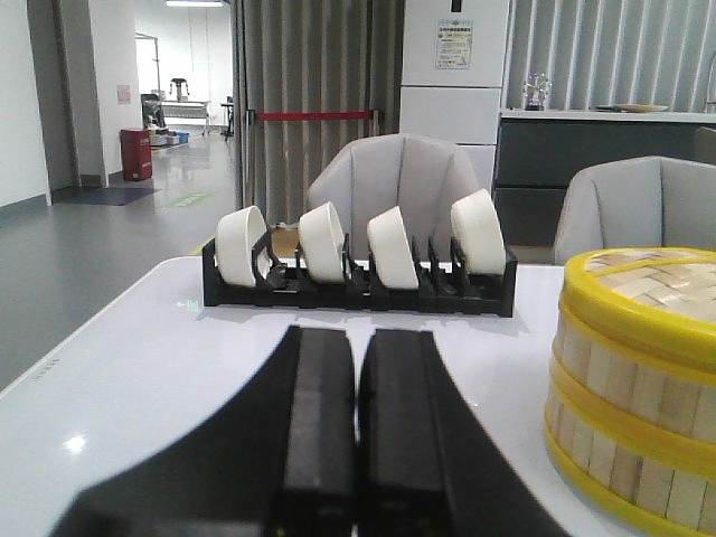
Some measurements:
Prompt: Please estimate how far the spot at x=623, y=206 lies from the spot at x=272, y=484. Measure in inches. Format: JSON
Response: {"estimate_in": 45.1}

Prompt: Please estimate how far the spot at x=335, y=431 lies from the spot at x=574, y=305. Measure in inches. Format: JSON
Response: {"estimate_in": 13.9}

Prompt: Please estimate how far the spot at x=582, y=307 lies from the spot at x=395, y=191. Measure in inches. Format: JSON
Response: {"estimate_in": 49.1}

Prompt: What's the depth of the spot at x=395, y=191 in this frame, in inches? Format: JSON
Response: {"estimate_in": 63.7}

Prompt: I need to know which is nearer the camera, the spot at x=582, y=307 or the spot at x=335, y=431. Format: JSON
Response: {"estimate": "spot at x=335, y=431"}

Prompt: Is the spot at x=623, y=206 less than 90 inches from the camera? Format: JSON
Response: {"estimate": true}

Prompt: How far into the scene is the spot at x=272, y=484, counting from the camera, in inches? Format: JSON
Response: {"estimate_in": 2.8}

